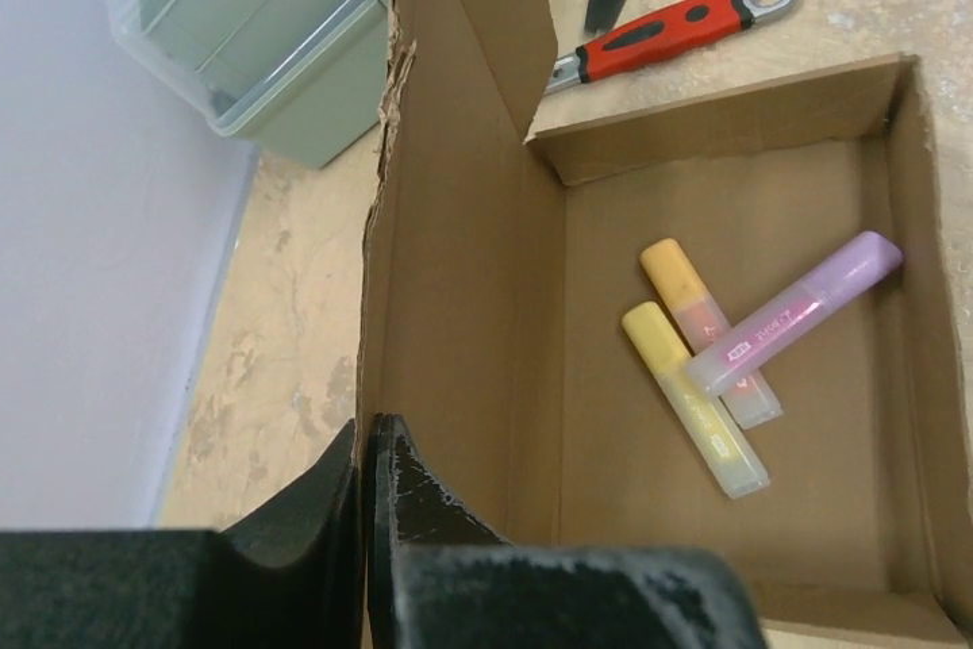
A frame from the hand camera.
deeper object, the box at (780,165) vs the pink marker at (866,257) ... box
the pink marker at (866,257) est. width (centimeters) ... 2
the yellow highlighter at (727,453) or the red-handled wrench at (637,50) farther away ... red-handled wrench
